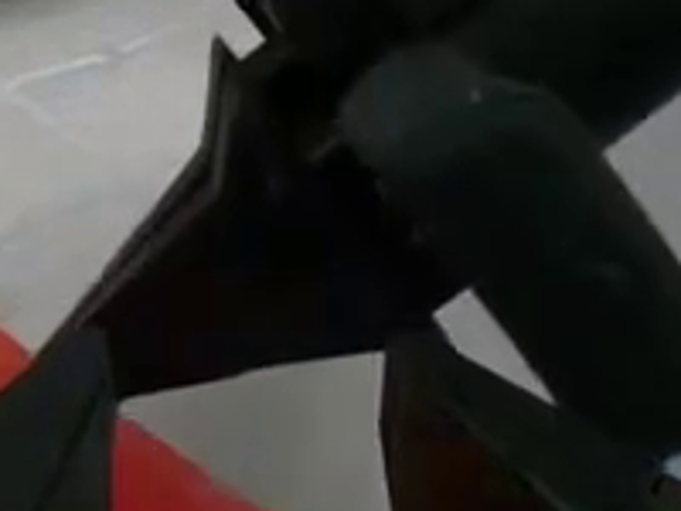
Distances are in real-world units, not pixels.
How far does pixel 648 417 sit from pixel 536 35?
0.238ft

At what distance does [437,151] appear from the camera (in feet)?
0.428

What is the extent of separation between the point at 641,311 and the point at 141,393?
111 millimetres

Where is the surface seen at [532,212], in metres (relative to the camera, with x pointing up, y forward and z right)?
(0.005, 0.132, 0.021)

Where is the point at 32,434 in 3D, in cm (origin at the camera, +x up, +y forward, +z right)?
(-1.3, 7.9, -2.2)

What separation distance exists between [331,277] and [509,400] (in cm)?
11.4

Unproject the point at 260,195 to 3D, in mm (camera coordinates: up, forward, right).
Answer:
(11, 198, -15)

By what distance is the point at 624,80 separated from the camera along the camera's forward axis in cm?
19.5

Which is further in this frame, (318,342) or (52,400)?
(318,342)

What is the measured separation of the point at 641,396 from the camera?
14.1 cm

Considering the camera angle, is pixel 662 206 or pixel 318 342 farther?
pixel 662 206

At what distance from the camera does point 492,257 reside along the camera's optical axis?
5.25 inches

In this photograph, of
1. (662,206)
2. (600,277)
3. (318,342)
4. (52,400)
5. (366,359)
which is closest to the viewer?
(52,400)

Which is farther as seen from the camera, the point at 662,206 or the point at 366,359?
the point at 662,206

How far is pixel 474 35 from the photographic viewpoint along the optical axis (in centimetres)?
18.7

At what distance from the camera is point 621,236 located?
0.440ft

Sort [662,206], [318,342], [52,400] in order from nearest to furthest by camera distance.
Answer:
[52,400] < [318,342] < [662,206]

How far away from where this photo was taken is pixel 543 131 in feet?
0.426

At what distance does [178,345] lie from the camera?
21.1cm

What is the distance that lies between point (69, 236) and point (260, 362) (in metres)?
0.103

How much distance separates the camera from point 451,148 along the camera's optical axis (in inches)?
5.10

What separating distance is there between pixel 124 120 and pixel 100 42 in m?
0.049

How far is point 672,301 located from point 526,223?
2.1 cm
